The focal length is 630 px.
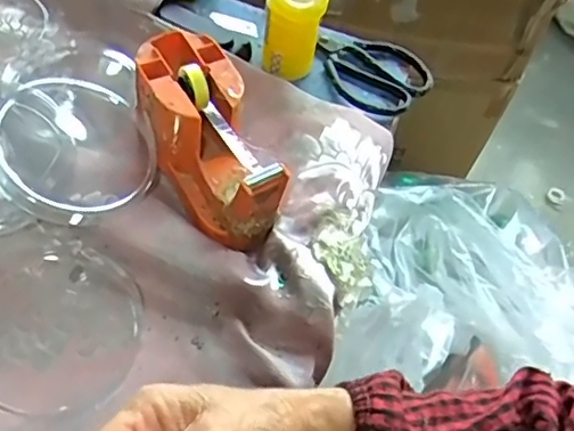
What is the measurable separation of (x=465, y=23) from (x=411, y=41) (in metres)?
0.087

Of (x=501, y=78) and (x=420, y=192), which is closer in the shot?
(x=420, y=192)

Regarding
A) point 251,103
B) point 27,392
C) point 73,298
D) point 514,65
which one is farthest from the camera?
point 514,65

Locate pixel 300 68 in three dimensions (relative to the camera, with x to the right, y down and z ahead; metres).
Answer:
(0.013, -0.142, 0.615)

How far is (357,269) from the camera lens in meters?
0.492

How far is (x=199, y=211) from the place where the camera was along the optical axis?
0.508 meters

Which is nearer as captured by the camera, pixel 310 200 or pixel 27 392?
pixel 27 392

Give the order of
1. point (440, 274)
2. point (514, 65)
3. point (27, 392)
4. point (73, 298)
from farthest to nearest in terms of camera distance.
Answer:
point (514, 65) → point (440, 274) → point (73, 298) → point (27, 392)

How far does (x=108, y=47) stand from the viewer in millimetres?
626

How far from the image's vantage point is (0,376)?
42.6cm

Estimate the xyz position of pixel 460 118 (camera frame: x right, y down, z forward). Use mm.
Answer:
(312, -176, 1157)

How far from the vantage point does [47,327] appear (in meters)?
0.449

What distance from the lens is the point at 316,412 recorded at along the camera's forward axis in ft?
1.079

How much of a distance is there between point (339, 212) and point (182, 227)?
4.94 inches

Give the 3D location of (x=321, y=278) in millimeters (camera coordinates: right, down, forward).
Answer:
(26, 47, 474)

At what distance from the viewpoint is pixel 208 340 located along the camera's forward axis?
45.3 centimetres

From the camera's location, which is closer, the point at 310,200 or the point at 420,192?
the point at 310,200

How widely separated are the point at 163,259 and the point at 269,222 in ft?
0.286

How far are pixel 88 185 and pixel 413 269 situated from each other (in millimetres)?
519

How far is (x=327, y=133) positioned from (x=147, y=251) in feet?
0.632

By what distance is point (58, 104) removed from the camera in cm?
52.0

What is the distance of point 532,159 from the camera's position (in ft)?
5.461

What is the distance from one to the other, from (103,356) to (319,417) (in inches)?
7.37
